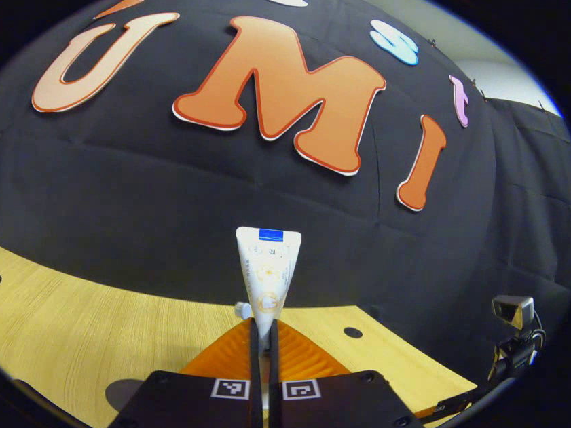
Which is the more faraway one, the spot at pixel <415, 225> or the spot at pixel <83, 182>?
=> the spot at pixel <415, 225>
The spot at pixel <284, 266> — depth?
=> 131 mm
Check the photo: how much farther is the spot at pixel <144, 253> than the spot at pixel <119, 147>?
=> 59 mm
